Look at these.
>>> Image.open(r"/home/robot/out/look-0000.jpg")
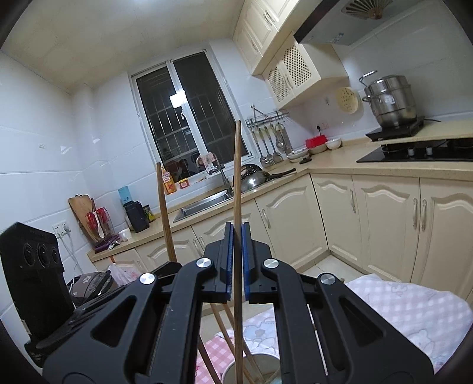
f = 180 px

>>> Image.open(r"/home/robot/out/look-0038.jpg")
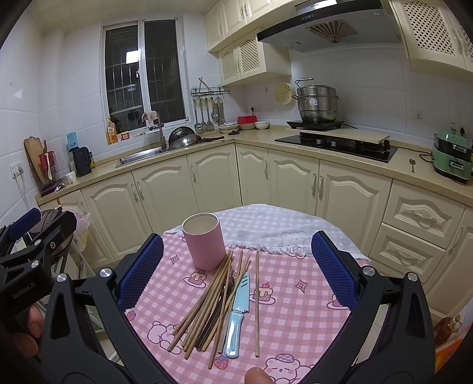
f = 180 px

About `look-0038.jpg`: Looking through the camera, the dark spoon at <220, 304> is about 28 centimetres away.
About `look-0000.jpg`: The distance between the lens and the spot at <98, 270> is 93 centimetres.
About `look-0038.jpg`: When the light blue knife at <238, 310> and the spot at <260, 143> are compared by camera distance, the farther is the spot at <260, 143>.
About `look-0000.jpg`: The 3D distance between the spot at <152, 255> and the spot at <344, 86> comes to 185 centimetres.
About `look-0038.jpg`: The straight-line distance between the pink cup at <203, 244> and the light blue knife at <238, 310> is 15 centimetres.
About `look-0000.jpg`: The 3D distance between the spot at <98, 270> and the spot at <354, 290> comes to 150 centimetres.
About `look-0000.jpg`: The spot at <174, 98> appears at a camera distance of 161 centimetres.
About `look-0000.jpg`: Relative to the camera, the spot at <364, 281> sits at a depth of 27 centimetres.
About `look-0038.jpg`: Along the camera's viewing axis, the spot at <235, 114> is 207 centimetres out.
